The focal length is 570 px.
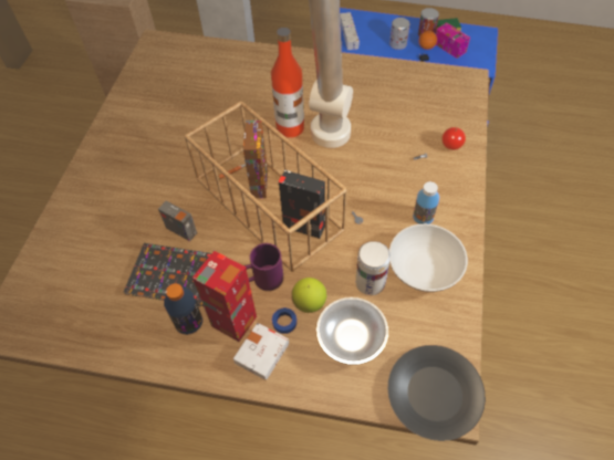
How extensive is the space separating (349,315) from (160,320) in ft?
1.304

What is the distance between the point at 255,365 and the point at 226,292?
19.9 centimetres

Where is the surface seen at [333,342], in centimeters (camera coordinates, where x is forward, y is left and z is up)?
(117.1, -5.5, -23.1)

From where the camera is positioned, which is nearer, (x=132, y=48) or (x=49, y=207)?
(x=49, y=207)

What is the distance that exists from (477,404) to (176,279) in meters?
0.675

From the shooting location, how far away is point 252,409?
205.0 centimetres

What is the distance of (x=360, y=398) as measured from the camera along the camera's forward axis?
1110 mm

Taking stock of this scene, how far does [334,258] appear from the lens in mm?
1289

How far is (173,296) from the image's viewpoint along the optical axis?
42.86 inches

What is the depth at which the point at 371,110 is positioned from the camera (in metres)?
1.549

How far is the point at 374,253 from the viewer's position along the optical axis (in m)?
1.150

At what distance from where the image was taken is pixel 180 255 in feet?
4.234

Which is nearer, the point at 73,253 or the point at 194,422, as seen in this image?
the point at 73,253

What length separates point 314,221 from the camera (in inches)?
49.84

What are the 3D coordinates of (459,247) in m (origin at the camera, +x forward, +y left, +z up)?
(1.244, -0.336, -0.038)

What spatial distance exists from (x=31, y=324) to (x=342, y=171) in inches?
30.75
